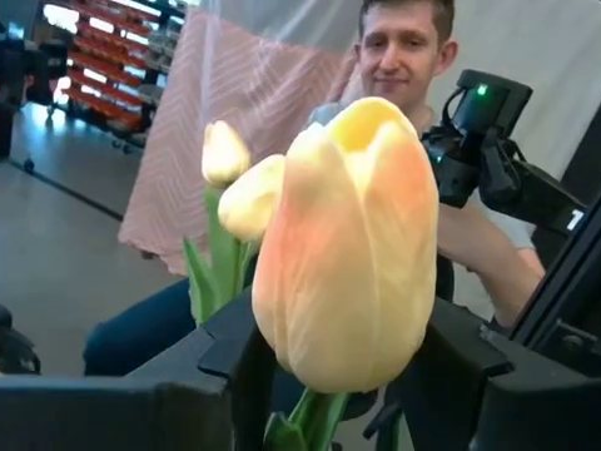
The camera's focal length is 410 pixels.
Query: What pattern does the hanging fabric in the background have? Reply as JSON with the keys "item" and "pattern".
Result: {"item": "hanging fabric", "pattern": "zigzag"}
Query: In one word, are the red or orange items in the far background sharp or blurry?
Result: Blurry
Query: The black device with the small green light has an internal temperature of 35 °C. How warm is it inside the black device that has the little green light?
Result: Its internal temperature is 35 °C.
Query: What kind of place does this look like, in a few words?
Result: An indoor workshop or lab
